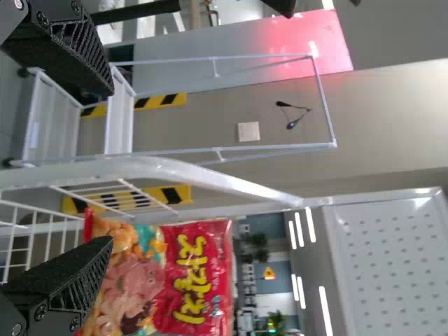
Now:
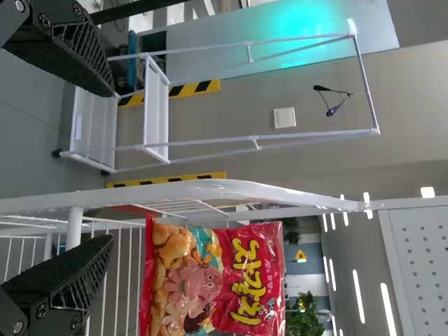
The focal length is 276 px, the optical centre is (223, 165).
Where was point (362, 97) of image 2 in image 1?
[321, 113]
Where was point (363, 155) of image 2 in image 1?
[322, 167]
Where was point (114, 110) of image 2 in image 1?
[76, 119]
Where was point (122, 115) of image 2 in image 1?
[84, 125]
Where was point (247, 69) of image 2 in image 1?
[213, 84]
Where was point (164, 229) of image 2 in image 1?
[104, 223]
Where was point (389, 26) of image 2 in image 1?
[344, 50]
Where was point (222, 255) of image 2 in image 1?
[166, 251]
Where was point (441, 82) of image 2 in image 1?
[389, 102]
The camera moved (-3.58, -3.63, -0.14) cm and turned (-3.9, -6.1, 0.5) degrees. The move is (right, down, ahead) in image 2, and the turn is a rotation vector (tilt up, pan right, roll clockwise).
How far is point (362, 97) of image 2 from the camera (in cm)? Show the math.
In image 1: (321, 113)
Lens distortion: small
With the camera's turn undone = (321, 113) rotated by (3.9, 6.1, -0.5) degrees = (357, 89)
Shift in y = 89 - 97 = -8 px, too small to triangulate
Estimated depth ~ 151.6 cm
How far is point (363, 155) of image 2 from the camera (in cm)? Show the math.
In image 1: (322, 167)
Lens distortion: small
With the camera's turn undone = (322, 167) rotated by (3.9, 6.1, -0.5) degrees = (357, 147)
Shift in y = 147 - 155 = -8 px, too small to triangulate
Estimated depth ~ 142.5 cm
